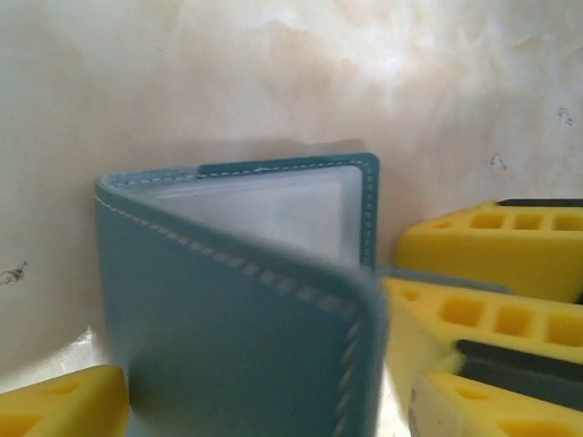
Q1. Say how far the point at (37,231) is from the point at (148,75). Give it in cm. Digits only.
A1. 4.3

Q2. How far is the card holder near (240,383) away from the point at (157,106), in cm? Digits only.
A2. 6.7

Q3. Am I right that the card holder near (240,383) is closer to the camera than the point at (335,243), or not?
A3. yes

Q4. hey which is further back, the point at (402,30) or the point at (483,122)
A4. point at (483,122)

